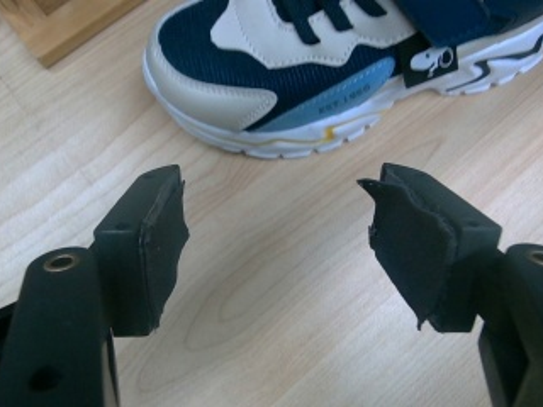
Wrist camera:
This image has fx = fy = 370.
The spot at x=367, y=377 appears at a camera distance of 17.9 cm.
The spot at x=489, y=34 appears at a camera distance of 16.2 cm.
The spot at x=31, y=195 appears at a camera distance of 19.3 cm.
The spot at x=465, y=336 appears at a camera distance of 18.5 cm.
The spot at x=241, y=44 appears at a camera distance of 16.5 cm.
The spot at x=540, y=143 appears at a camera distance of 20.8 cm.
